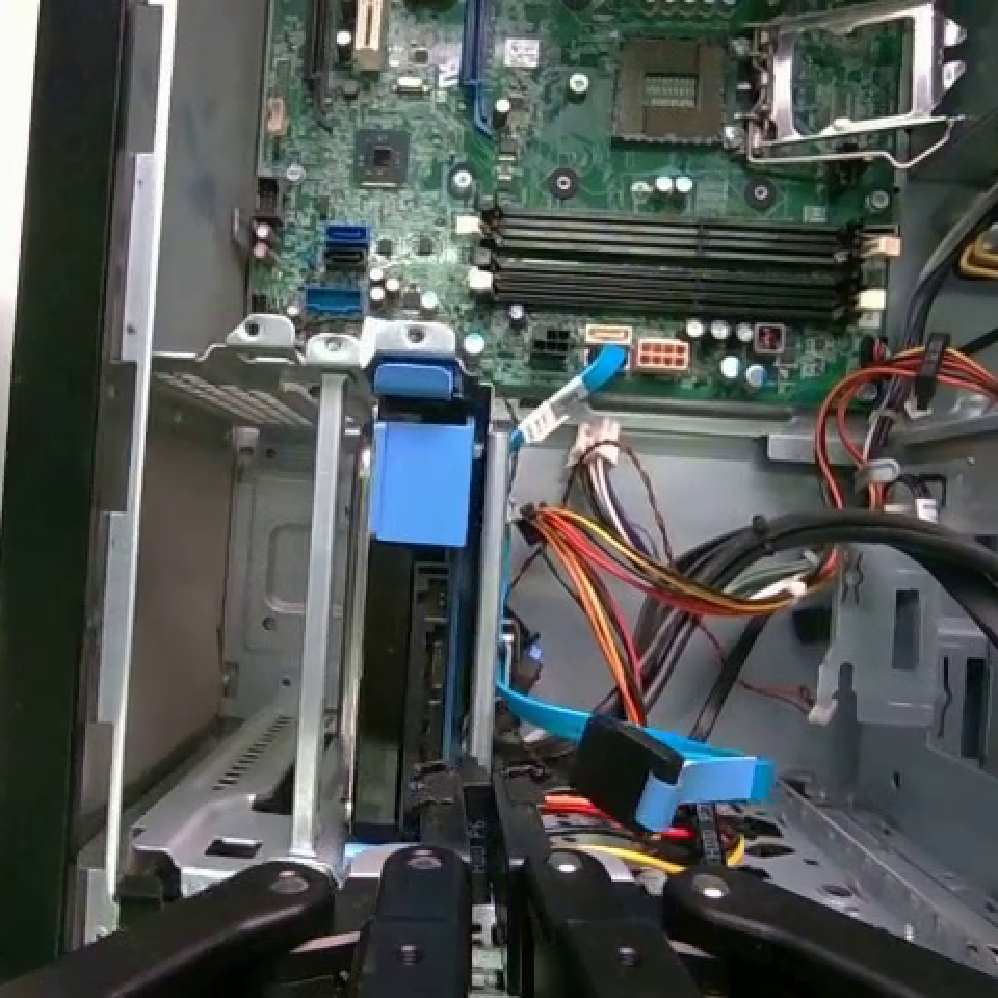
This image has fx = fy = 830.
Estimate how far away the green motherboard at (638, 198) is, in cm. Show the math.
Real size ~ 24.3 cm
Opposite edges: (260, 190), (894, 204)
Size in pixels = sqrt((894 - 260)**2 + (204 - 190)**2) = 634 px
Depth = focal length * real size / size in pixels = 830 * 24.3 / 634 = 31.8 cm
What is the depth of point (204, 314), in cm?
27.9
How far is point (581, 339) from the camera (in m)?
0.317
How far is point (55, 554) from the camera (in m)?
0.169
